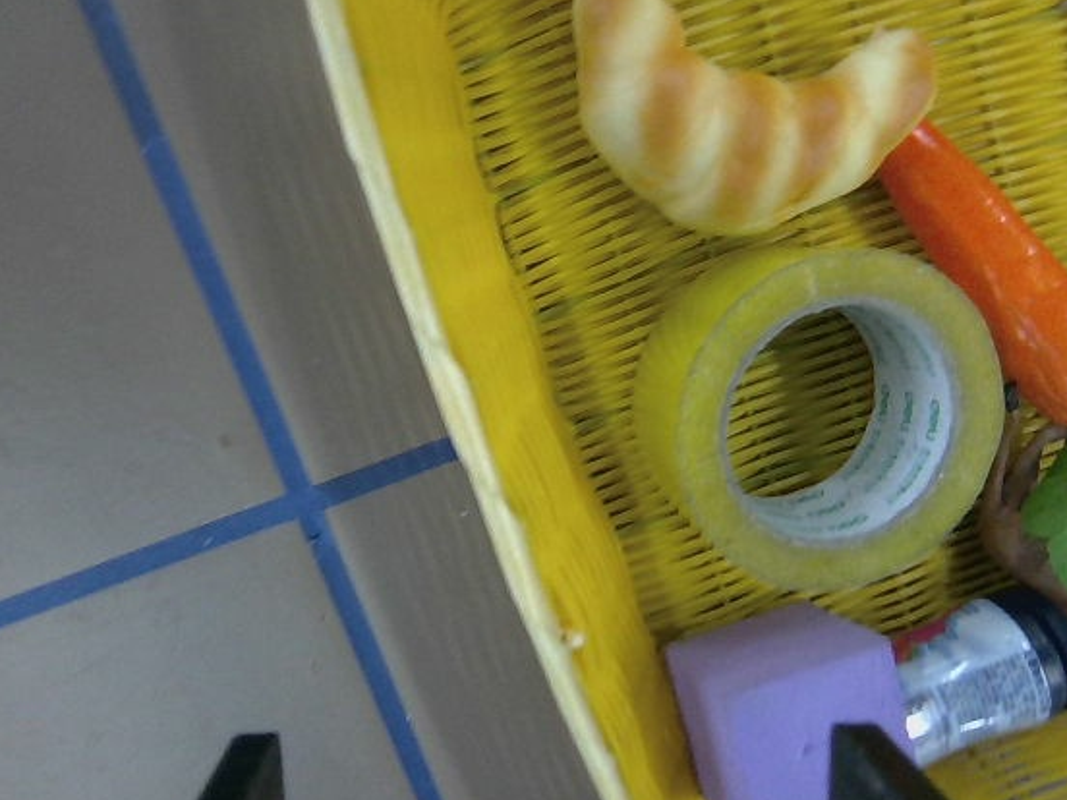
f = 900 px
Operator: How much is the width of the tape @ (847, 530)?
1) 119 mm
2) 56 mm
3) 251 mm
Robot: 1)
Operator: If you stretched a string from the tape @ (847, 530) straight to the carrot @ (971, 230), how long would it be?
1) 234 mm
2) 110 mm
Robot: 2)
